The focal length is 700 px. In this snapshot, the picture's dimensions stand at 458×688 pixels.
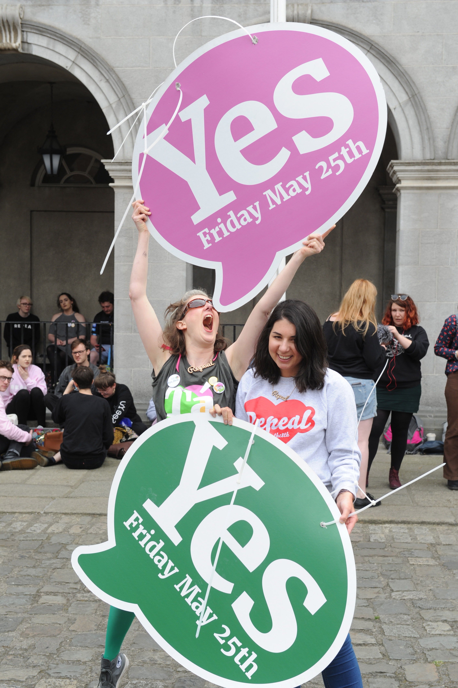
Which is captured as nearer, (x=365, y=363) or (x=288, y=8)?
(x=365, y=363)

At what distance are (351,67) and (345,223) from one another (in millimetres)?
9663

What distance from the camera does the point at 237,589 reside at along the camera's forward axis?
7.72ft

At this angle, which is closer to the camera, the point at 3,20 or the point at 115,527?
the point at 115,527

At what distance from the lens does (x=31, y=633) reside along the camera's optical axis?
145 inches

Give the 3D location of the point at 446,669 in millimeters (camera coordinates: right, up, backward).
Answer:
(1037, -1548, -3338)

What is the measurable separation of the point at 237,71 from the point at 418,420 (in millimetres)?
6241

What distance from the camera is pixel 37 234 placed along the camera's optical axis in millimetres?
13086

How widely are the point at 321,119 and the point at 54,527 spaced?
13.2ft

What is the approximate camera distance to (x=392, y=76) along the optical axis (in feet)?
27.5

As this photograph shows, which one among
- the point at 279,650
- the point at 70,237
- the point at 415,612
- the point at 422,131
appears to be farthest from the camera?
the point at 70,237

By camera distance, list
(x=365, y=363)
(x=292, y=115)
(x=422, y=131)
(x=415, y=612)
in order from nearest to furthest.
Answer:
1. (x=292, y=115)
2. (x=415, y=612)
3. (x=365, y=363)
4. (x=422, y=131)

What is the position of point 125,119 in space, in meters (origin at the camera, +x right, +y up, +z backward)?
(-0.39, 0.84, -2.63)

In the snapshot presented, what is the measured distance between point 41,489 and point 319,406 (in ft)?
15.5

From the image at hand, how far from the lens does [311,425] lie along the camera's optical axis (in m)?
2.51

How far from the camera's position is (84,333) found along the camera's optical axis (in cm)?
1015

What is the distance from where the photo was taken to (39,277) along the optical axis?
43.0 feet

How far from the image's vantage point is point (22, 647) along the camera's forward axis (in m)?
3.52

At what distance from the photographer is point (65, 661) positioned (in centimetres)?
338

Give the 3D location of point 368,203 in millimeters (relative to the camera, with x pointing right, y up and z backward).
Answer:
(2421, 2424, -12125)

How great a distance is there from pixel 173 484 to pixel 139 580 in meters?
0.37

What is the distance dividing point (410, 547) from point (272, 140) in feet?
11.3

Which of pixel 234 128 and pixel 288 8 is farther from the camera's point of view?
pixel 288 8
